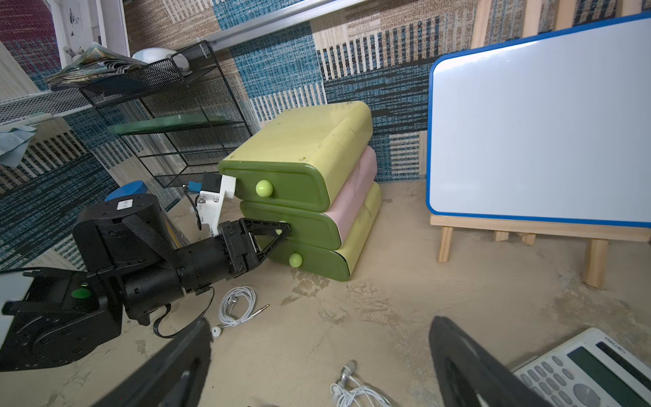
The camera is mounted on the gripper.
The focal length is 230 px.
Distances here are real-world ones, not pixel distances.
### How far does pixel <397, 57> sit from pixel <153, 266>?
54.4 centimeters

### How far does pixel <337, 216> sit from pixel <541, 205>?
27.2 centimeters

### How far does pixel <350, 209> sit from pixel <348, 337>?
18.1 centimeters

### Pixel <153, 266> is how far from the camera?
26.3 centimeters

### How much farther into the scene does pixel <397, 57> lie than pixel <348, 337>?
14.1 centimeters

